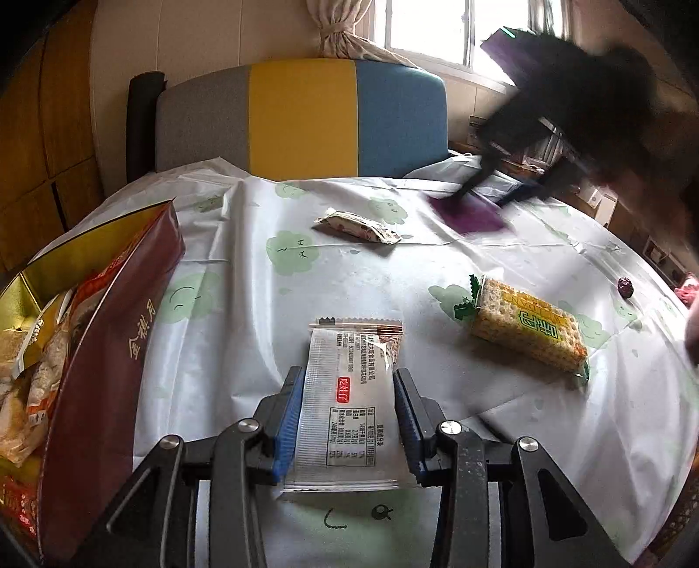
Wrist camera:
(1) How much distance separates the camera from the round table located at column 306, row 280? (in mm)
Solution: 184 millimetres
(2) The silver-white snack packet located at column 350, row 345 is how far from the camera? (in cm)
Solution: 12.3 centimetres
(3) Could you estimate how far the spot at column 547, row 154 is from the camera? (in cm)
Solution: 107.3 centimetres
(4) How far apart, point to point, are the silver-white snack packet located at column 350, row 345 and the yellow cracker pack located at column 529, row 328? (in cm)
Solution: 10.7 centimetres
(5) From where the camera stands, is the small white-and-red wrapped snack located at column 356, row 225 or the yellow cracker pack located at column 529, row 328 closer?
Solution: the yellow cracker pack
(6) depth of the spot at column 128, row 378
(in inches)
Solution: 3.7 inches
